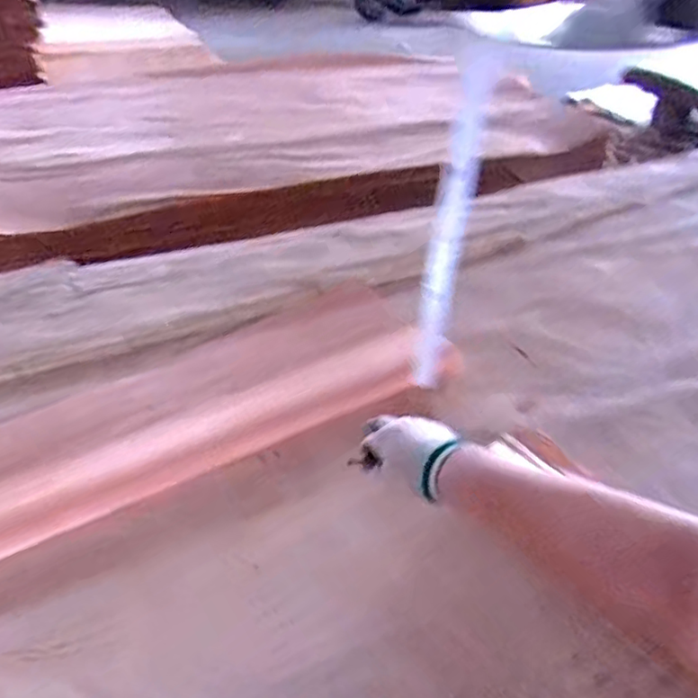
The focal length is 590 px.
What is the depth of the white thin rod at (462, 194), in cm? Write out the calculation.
Edge pixels: (486, 44), (417, 384)
Actual size ~ 17.7 cm
Size in pixels = sqrt((486 - 417)**2 + (384 - 44)**2) = 347 px
Depth = focal length * actual size / size in pixels = 590 * 17.7 / 347 = 30.1 cm
